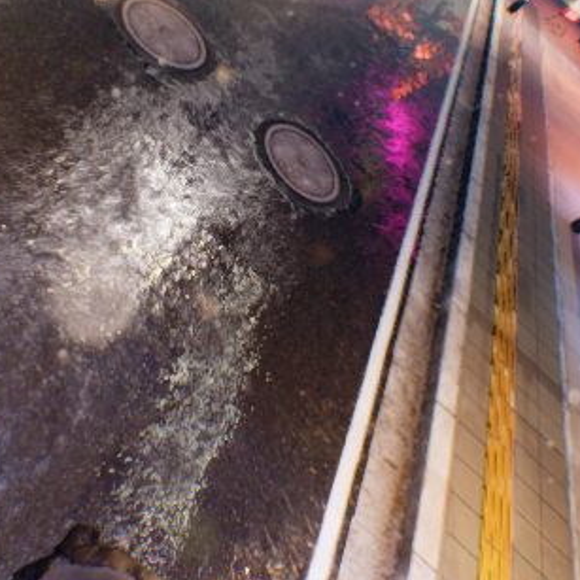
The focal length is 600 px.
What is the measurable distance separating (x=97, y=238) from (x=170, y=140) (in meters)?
1.45

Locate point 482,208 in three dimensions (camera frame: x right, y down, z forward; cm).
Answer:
(256, -117, 847)

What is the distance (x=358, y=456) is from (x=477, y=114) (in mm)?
7375

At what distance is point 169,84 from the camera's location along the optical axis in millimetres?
5680

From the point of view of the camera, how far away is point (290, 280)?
218 inches

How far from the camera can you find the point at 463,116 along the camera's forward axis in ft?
34.4

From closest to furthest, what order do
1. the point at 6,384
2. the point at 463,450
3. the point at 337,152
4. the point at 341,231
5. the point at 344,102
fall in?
the point at 6,384 < the point at 463,450 < the point at 341,231 < the point at 337,152 < the point at 344,102

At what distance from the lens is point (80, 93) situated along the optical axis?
190 inches

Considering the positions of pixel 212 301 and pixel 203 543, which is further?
pixel 212 301

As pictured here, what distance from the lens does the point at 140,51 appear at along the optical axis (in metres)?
5.62

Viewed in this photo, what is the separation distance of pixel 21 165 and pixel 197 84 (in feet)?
8.02

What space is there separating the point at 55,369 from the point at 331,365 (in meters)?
2.43

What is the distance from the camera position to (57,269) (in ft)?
13.1

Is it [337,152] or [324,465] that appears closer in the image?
[324,465]

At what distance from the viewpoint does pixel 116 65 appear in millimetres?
5292

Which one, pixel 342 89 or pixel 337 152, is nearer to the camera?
pixel 337 152

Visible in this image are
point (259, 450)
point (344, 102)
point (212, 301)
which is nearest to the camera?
point (259, 450)

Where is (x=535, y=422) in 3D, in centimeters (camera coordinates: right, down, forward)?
(236, 120, 666)

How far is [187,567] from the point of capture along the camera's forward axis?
3801 millimetres

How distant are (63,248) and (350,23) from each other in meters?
7.21

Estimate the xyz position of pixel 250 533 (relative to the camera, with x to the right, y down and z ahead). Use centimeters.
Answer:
(-28, 148, 418)

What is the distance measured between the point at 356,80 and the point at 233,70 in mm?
2575

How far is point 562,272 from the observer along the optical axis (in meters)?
9.08
